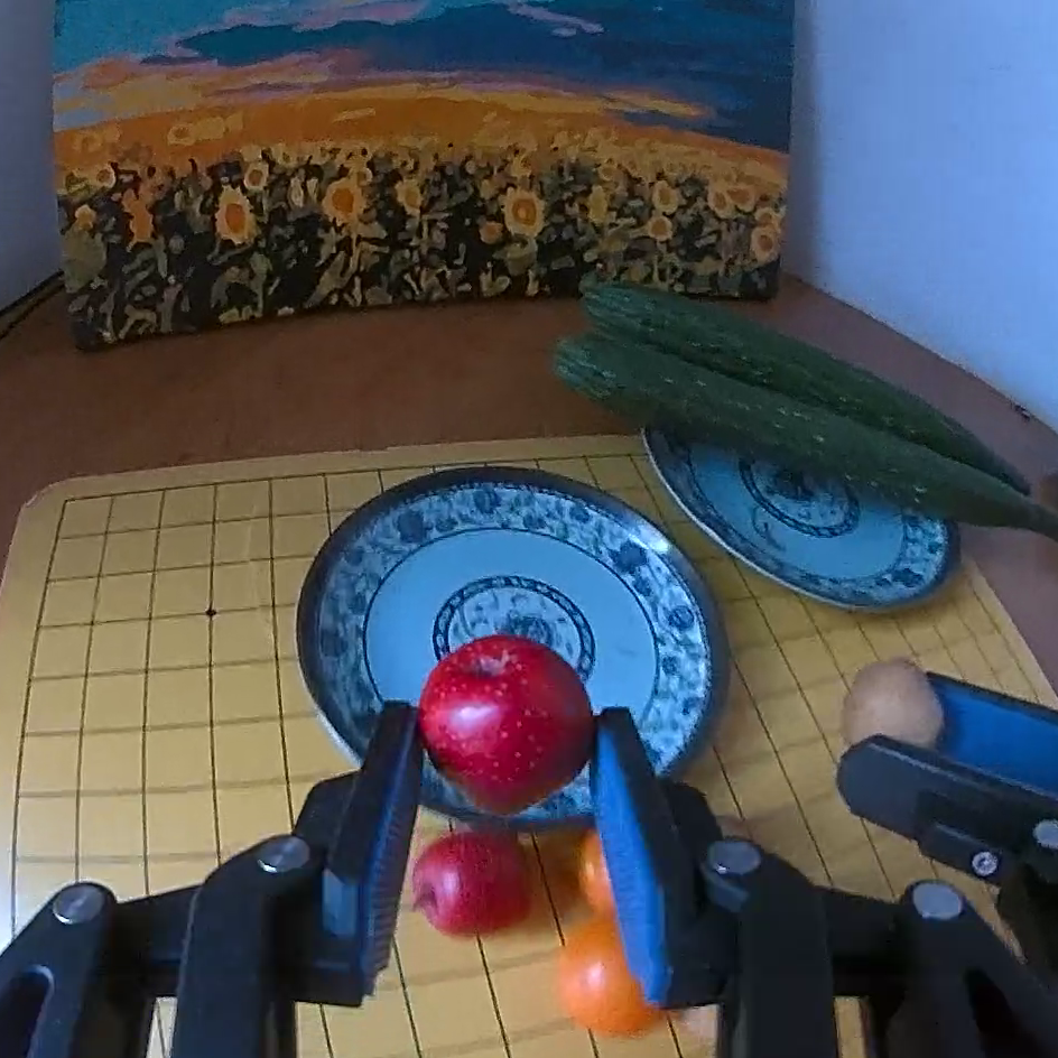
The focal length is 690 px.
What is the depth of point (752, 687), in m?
0.241
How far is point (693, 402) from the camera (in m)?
0.278
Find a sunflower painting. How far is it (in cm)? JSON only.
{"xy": [415, 63], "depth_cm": 31.6}
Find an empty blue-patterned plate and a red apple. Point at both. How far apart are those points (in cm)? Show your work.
Empty blue-patterned plate: at (406, 555), depth ≈ 25.4 cm
Red apple: at (507, 722), depth ≈ 10.5 cm
Difference across the image ≈ 4.3 cm
Depth difference = 25.4 - 10.5 = 14.9 cm
Straight-line distance = sqrt(difference across the image^2 + depth difference^2) = sqrt(4.3^2 + 14.9^2) = 15.5 cm
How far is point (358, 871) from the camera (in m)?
0.074
